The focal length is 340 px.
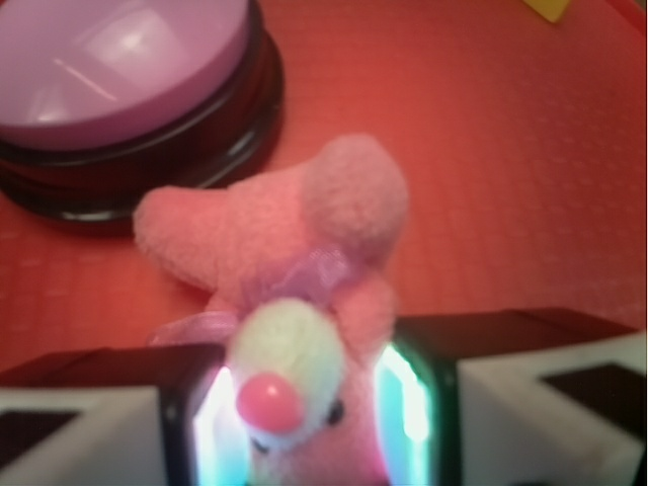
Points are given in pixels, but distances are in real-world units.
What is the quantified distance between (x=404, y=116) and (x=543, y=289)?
0.069 meters

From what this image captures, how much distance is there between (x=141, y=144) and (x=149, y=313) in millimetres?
41

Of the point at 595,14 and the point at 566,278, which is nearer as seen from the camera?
the point at 566,278

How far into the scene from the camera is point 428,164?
4.11 inches

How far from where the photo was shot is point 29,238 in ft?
0.284

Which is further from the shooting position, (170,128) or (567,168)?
(567,168)

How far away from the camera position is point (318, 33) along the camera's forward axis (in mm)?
121

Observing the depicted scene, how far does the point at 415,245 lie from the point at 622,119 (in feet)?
0.373

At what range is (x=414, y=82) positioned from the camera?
4.57 inches

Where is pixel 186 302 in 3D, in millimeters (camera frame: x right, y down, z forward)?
(-31, 14, 84)

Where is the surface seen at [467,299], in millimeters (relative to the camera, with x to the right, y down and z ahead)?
(44, 14, 91)

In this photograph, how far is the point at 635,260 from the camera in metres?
0.100

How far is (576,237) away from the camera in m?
0.100

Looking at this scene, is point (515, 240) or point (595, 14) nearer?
point (515, 240)

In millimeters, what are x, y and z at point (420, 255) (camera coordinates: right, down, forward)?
(32, 2, 94)

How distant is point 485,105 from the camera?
115 millimetres

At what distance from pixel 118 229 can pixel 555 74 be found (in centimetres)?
16.9

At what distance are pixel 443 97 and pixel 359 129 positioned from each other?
0.035 m

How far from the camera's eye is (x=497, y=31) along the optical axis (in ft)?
0.429

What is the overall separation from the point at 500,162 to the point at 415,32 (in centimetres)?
6.3

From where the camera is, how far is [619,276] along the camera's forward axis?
97 millimetres
